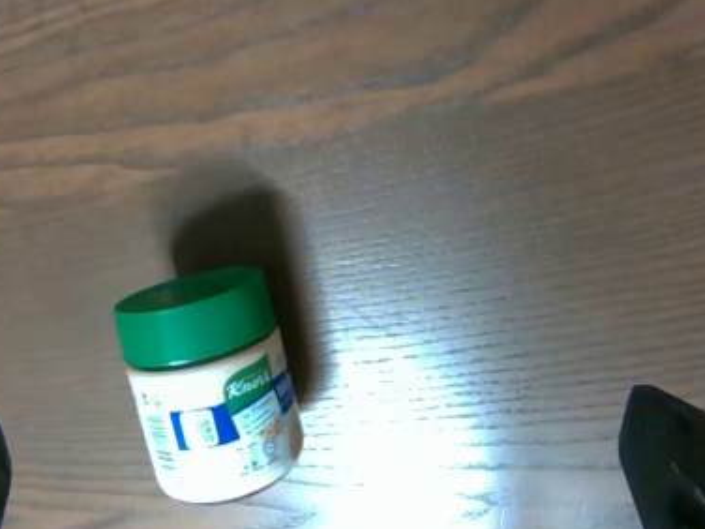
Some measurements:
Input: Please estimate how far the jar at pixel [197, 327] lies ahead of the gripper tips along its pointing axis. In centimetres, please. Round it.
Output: Approximately 12 centimetres
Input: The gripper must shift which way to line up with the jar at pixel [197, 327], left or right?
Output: Left
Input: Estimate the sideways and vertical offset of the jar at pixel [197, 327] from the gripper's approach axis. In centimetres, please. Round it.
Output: Left by 4 centimetres and down by 6 centimetres
